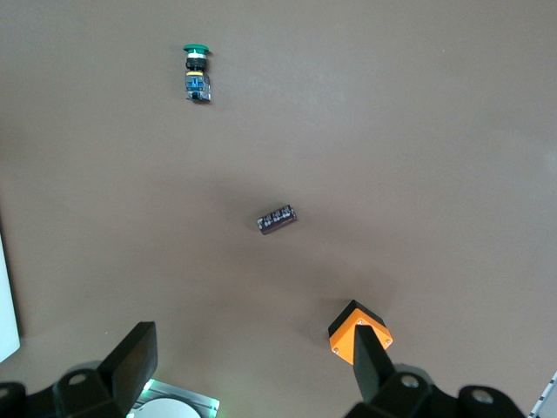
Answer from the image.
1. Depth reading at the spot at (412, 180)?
55.6 cm
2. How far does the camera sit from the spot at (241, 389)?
65.6 cm
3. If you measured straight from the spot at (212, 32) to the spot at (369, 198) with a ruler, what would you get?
36.3 cm
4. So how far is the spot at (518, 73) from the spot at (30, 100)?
77.8 cm
